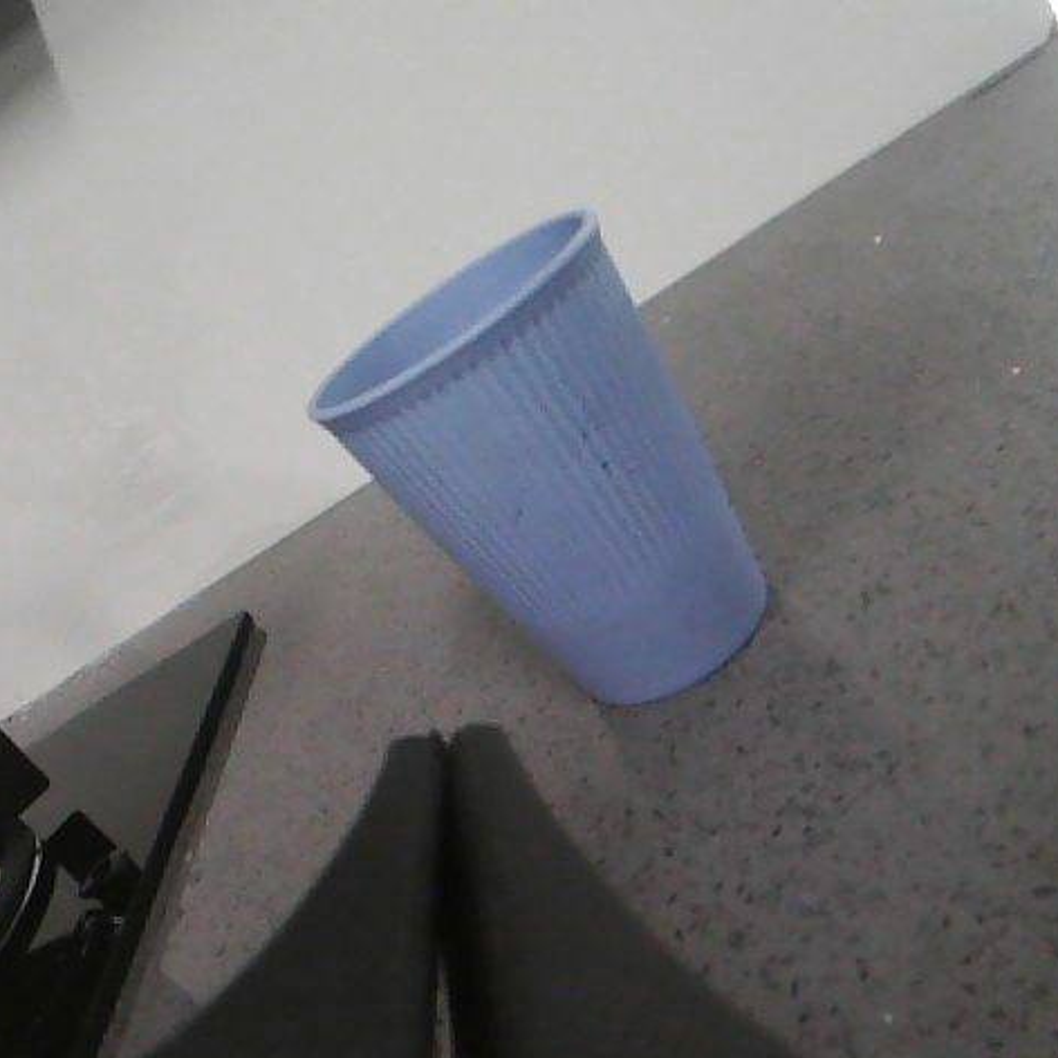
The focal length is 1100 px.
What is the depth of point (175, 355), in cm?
57.9
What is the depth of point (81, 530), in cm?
61.4
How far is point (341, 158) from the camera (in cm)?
54.5
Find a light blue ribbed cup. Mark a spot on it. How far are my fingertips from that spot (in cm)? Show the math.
Where the fingertips would meet: pixel (465, 814), depth ≈ 11.7 cm
Light blue ribbed cup: pixel (516, 409), depth ≈ 23.2 cm
Forward = object depth − fingertip depth = 23.2 − 11.7 = 11.5 cm
Right of the fingertips ≈ 1.4 cm
Down from the fingertips ≈ -5.4 cm
Total distance = √(forward² + right² + down²) = √(11.5² + 1.4² + (-5.4)²) = 12.8 cm
